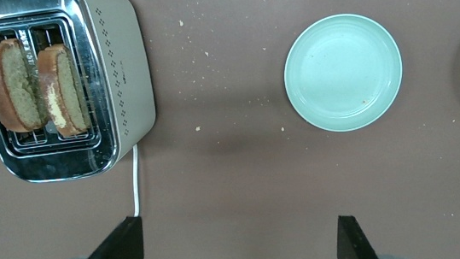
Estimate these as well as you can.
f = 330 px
Which way should the gripper drift, left or right, to steer clear of the toaster?
right
Going by the picture, should the toaster be shifted right or left to make it more off-centre?
left
